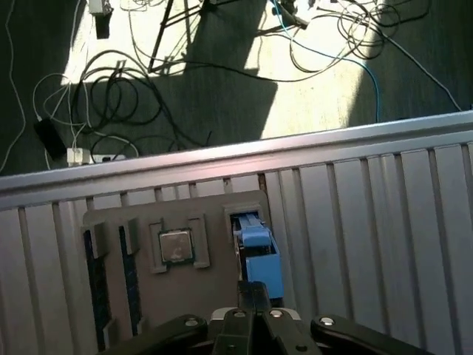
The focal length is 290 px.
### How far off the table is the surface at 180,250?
2.1cm

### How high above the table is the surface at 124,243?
2.9cm

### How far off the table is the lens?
33.5cm

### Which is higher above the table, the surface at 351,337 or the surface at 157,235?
The surface at 351,337

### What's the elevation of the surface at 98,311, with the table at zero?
3.0cm

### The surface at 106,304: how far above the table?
1.7cm

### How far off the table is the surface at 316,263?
0.0cm

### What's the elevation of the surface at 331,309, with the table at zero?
0.0cm

